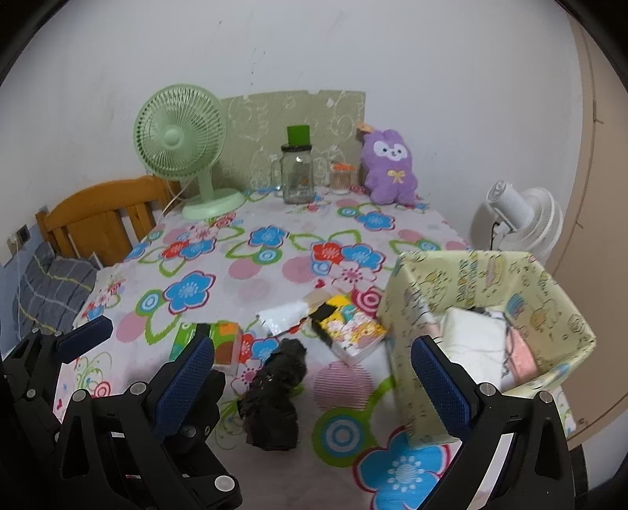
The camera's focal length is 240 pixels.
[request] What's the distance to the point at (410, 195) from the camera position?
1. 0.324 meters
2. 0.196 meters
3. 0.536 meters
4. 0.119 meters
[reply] 3
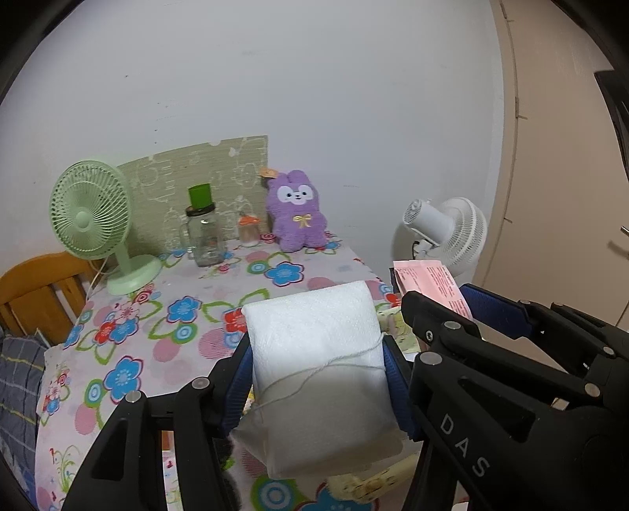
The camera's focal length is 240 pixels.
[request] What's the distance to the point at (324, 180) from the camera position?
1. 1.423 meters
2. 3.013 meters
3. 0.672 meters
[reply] 3
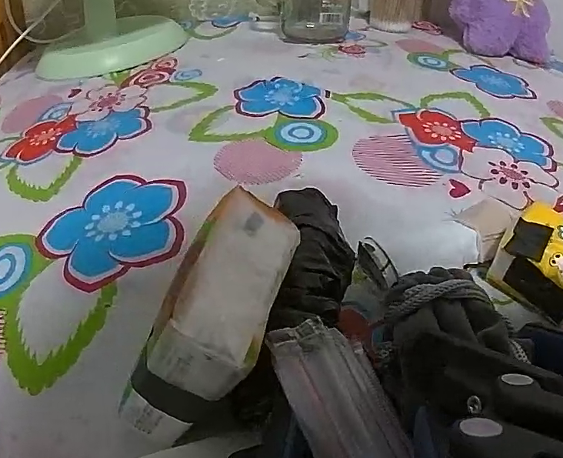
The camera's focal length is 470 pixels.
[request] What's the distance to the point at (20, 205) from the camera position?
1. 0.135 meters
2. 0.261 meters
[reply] 2
